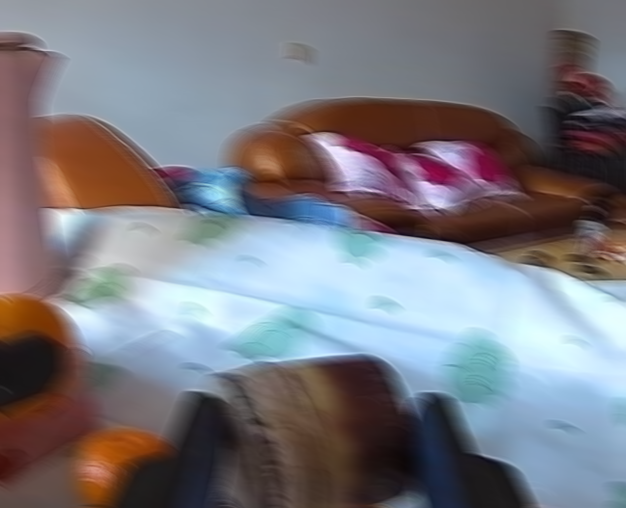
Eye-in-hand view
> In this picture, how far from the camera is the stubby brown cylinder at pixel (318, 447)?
0.11 meters
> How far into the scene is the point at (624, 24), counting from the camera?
3.84 meters
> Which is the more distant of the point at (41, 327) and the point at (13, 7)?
the point at (13, 7)
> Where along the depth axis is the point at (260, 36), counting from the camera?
2.87 meters
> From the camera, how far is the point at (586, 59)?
4.17 meters
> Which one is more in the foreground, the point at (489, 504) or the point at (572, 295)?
the point at (489, 504)
